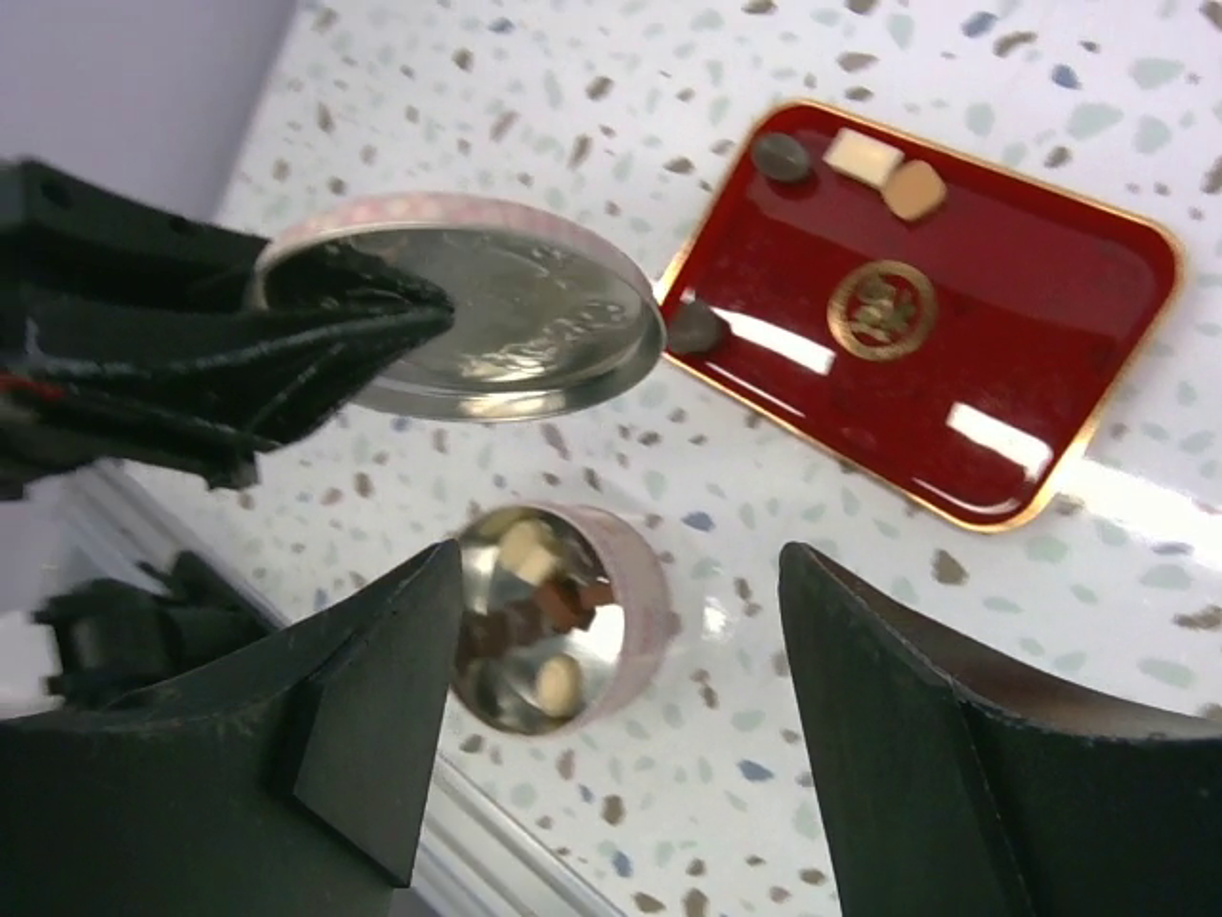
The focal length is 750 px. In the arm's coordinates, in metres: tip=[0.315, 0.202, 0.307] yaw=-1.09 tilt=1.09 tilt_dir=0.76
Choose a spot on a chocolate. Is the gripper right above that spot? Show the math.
Chocolate: at (860, 157)
Going straight down, the gripper lands at: (870, 573)
Gap right in the image ≈ 0.010 m
Gap up in the image ≈ 0.226 m
Image right, in the arm's axes = (cos(yaw), sin(yaw)) = (cos(-1.09), sin(-1.09)) = (0.462, -0.887)
Image up, in the arm's axes = (-sin(yaw), cos(yaw)) = (0.887, 0.462)
Move = gap right · image right + gap up · image up = 0.010 · (0.462, -0.887) + 0.226 · (0.887, 0.462) = (0.205, 0.096) m
New position = tip + move = (0.315, 0.202) + (0.205, 0.096) = (0.520, 0.298) m
Distance to move = √(0.205² + 0.096²) = 0.226 m
Lined up (within 0.02 m)? 0.226 ≥ 0.02, so no
